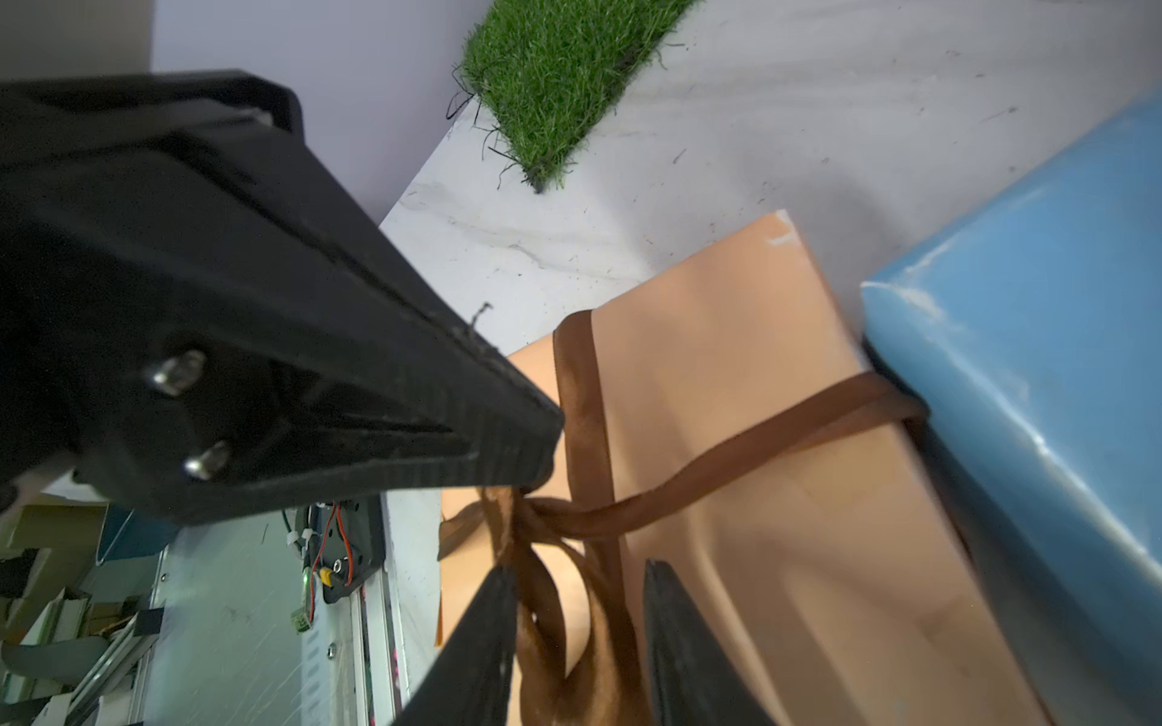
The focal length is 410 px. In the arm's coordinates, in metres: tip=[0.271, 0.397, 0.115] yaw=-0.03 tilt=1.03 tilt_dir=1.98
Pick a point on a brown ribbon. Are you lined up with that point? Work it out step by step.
Brown ribbon: pixel (595, 694)
Going straight down, the gripper lands at: (632, 581)
Error right in the image: about -0.009 m
Error up in the image: about -0.024 m
Image right, in the arm's axes = (cos(yaw), sin(yaw)) = (cos(-0.03), sin(-0.03)) = (1.000, -0.030)
Image up, in the arm's axes = (-sin(yaw), cos(yaw)) = (0.030, 1.000)
Move = error right * image right + error up * image up = -0.009 * (1.000, -0.030) + (-0.024) * (0.030, 1.000) = (-0.010, -0.024) m
New position = tip + move = (0.271, 0.397) + (-0.010, -0.024) = (0.261, 0.373) m
Length of the move = sqrt((-0.010)^2 + (-0.024)^2) = 0.026 m
Lined up (within 0.02 m)? 0.026 >= 0.02, so no
